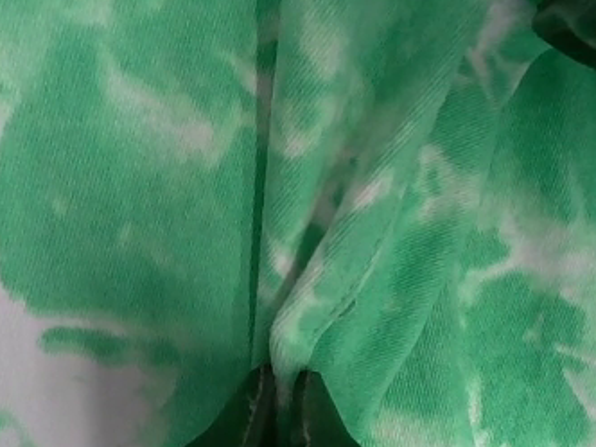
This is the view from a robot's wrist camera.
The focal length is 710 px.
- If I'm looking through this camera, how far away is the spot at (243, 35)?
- That's 13.9cm.
